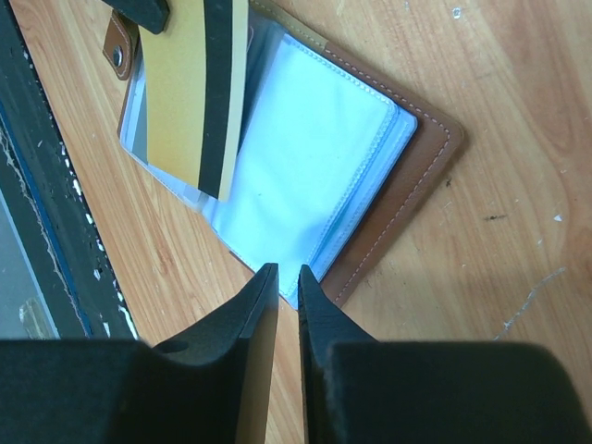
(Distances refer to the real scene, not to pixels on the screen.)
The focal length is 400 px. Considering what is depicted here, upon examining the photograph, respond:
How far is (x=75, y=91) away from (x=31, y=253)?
0.164 metres

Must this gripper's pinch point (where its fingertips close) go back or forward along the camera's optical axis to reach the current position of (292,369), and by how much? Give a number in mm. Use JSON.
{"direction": "forward", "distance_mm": 48}

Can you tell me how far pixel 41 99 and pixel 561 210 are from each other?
1.021 feet

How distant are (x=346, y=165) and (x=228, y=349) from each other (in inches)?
3.37

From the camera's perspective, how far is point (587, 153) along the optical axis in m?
0.109

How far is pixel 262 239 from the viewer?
0.172 meters

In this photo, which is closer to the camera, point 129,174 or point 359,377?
point 359,377

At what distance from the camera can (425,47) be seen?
127 millimetres

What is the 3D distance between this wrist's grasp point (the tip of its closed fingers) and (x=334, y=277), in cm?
2.2

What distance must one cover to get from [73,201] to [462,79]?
26.7 cm

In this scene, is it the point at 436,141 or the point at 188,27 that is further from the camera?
the point at 188,27

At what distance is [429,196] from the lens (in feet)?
0.452

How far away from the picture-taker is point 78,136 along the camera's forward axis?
258mm

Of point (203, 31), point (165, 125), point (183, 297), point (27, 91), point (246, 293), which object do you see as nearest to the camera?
point (246, 293)

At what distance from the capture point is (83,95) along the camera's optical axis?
24.5cm

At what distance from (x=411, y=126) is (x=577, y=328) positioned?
81 millimetres

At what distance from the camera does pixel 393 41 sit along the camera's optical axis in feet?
0.433

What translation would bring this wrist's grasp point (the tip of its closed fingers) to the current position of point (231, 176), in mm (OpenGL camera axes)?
(-24, 39, -23)

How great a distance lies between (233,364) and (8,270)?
408 mm

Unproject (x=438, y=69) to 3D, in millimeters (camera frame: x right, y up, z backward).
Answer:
(46, 49, -126)

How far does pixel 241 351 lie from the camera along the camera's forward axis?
7.4 cm

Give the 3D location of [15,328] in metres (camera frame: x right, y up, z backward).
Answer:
(-0.286, -0.109, -0.407)

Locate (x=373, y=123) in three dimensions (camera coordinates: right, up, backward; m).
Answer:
(0.025, 0.032, -0.130)

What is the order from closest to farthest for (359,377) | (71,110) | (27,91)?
(359,377), (71,110), (27,91)

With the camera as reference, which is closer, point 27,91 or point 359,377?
point 359,377

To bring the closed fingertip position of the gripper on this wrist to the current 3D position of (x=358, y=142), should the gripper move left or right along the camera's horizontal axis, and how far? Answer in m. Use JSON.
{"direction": "right", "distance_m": 0.025}

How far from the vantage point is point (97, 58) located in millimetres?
227
